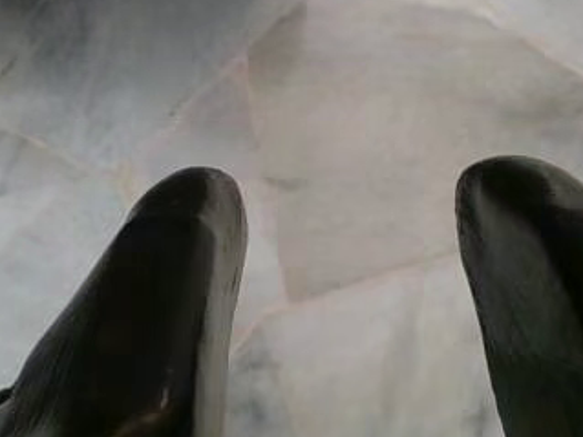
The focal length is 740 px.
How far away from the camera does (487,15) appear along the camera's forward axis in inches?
25.90

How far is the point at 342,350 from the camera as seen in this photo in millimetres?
645

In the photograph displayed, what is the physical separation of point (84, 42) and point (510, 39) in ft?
1.230

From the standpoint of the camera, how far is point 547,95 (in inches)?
26.10

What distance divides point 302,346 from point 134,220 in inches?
22.57

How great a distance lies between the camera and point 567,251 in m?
0.073

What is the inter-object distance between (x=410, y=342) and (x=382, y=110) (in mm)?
205

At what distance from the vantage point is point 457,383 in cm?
65.9

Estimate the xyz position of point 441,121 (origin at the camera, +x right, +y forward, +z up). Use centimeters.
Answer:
(13.2, 65.3, 8.7)

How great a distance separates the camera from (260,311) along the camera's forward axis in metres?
0.635

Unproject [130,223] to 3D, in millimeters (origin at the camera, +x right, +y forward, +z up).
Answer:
(-17, 77, 0)

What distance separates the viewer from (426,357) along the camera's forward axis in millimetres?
654

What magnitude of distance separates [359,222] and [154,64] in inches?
8.79

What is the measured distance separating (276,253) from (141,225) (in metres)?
0.562

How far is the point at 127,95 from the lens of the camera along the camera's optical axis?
0.616m

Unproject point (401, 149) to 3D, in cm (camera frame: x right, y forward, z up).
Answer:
(9.6, 64.9, 6.2)

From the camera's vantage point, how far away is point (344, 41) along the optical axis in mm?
641

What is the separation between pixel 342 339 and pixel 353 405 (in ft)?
0.194
